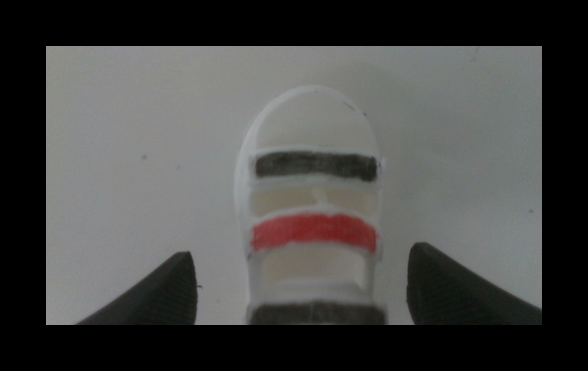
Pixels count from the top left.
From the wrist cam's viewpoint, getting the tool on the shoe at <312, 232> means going up.
